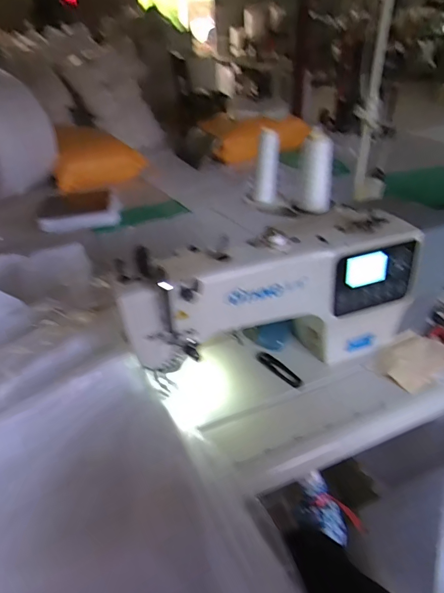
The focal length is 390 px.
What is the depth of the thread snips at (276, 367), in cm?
68.2
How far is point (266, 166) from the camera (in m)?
0.96
